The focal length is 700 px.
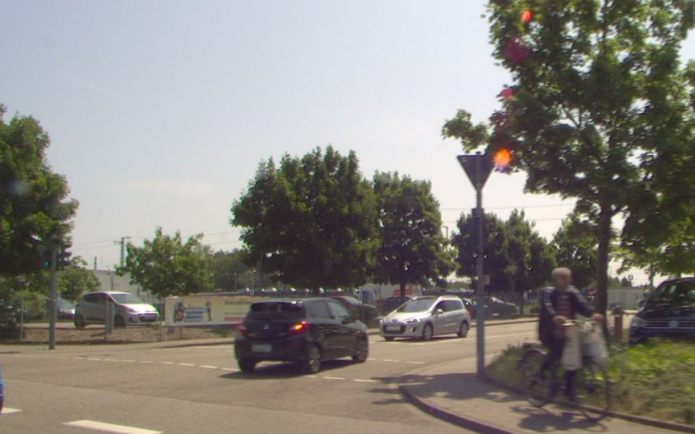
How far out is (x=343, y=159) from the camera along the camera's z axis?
113ft

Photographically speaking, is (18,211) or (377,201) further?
(377,201)

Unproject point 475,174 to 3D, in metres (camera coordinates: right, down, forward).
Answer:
(2.49, -0.81, 13.49)

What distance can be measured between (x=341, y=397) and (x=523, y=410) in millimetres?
3255

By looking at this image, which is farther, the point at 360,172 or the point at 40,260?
the point at 360,172

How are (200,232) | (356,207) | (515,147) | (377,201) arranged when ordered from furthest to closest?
(200,232) > (377,201) > (356,207) > (515,147)

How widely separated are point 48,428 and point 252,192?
25331 millimetres

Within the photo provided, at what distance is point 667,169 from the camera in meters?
13.3

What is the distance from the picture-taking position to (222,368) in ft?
48.3

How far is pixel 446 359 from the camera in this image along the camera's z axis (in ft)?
55.7

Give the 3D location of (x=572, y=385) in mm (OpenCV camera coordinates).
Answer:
(2559, 1849, 7622)

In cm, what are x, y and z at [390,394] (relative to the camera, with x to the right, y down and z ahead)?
(65, 262, 1060)

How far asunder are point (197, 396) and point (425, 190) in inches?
1258

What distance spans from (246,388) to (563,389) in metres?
5.54

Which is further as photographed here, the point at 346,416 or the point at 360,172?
the point at 360,172

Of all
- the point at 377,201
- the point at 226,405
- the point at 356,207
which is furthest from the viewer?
the point at 377,201

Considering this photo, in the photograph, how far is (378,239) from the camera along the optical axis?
38139 millimetres

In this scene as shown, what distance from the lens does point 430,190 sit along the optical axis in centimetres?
4178

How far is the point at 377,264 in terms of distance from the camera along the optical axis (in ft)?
126

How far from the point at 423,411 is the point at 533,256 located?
150ft

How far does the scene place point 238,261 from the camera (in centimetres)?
3388

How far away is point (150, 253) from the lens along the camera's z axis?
160ft

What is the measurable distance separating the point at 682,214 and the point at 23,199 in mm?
22139
